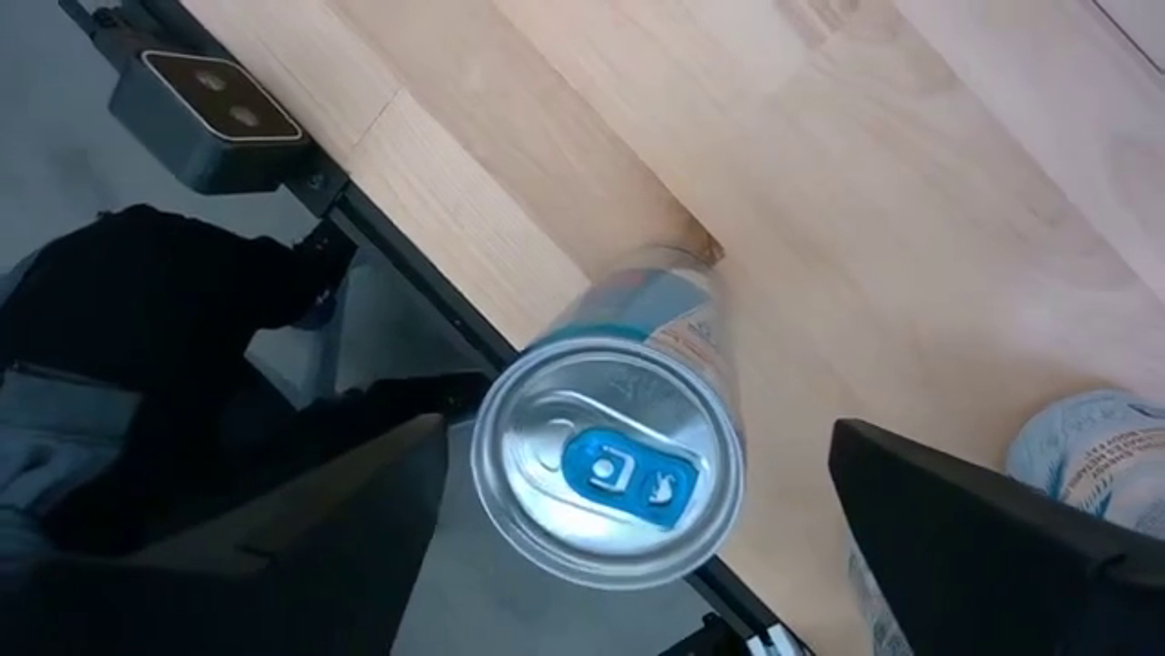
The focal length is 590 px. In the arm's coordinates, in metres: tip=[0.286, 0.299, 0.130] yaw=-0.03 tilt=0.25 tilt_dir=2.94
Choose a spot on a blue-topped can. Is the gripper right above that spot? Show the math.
Blue-topped can: at (608, 440)
Going straight down, the gripper lands at: (645, 426)
Error right in the picture ≈ -0.007 m
Error up in the picture ≈ -0.002 m
Picture right, in the arm's axes = (cos(yaw), sin(yaw)) = (cos(-0.03), sin(-0.03)) = (1.000, -0.030)
Picture up, in the arm's axes = (-sin(yaw), cos(yaw)) = (0.030, 1.000)
Move = error right * picture right + error up * picture up = -0.007 * (1.000, -0.030) + (-0.002) * (0.030, 1.000) = (-0.007, -0.002) m
Target = tip + move = (0.286, 0.299) + (-0.007, -0.002) = (0.279, 0.297) m
Distance to move = sqrt((-0.007)^2 + (-0.002)^2) = 0.007 m
Lined up (within 0.02 m)? 0.007 < 0.02, so yes
